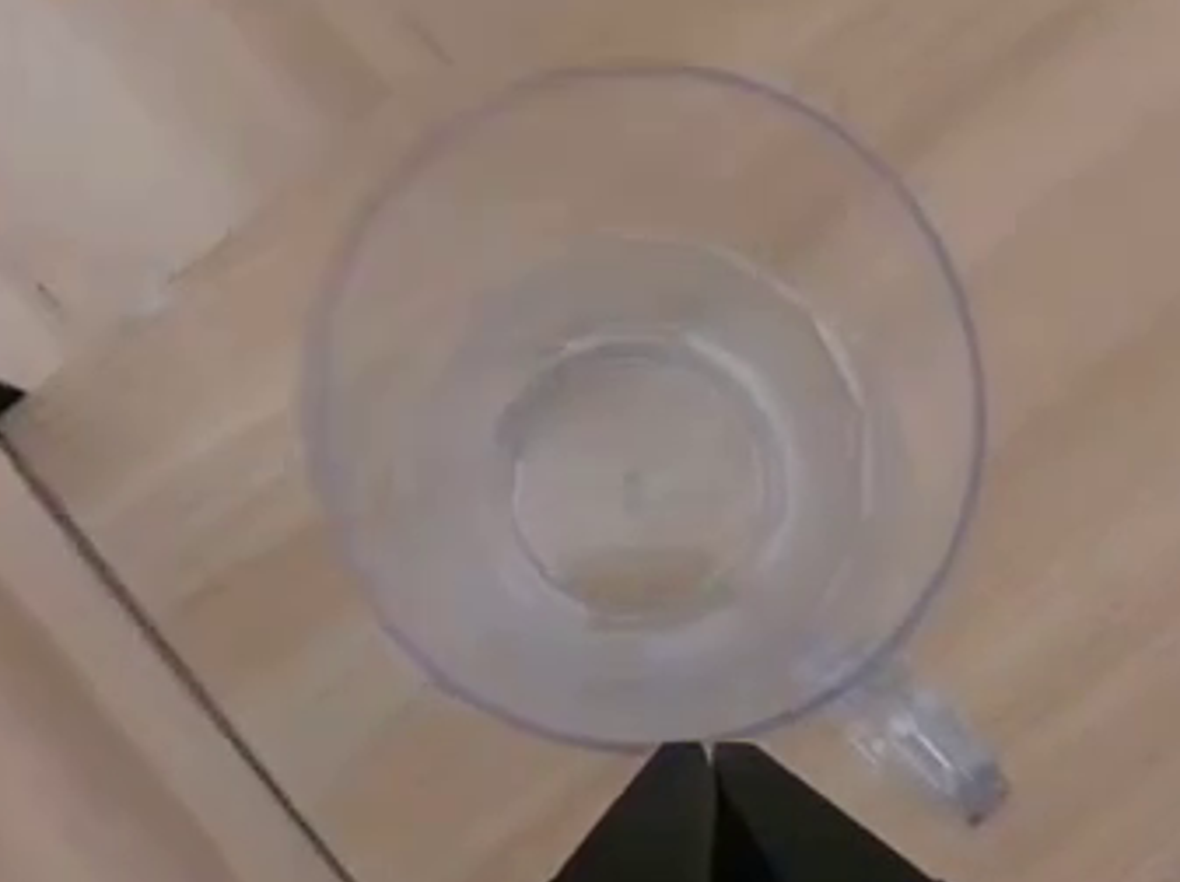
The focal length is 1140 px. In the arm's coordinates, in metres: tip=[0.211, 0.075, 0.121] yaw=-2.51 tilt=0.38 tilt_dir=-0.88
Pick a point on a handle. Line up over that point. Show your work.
Handle: at (908, 729)
Going straight down, the gripper lands at: (691, 700)
Error right in the image ≈ 0.042 m
Error up in the image ≈ -0.006 m
Image right, in the arm's axes = (cos(yaw), sin(yaw)) = (cos(-2.51), sin(-2.51)) = (-0.807, -0.590)
Image up, in the arm's axes = (-sin(yaw), cos(yaw)) = (0.590, -0.807)
Move = error right · image right + error up · image up = 0.042 · (-0.807, -0.590) + (-0.006) · (0.590, -0.807) = (-0.037, -0.020) m
Target = tip + move = (0.211, 0.075) + (-0.037, -0.020) = (0.174, 0.055) m
Length of the move = √((-0.037)² + (-0.020)²) = 0.042 m
Already lined up (within 0.02 m)? 0.042 ≥ 0.02, so no
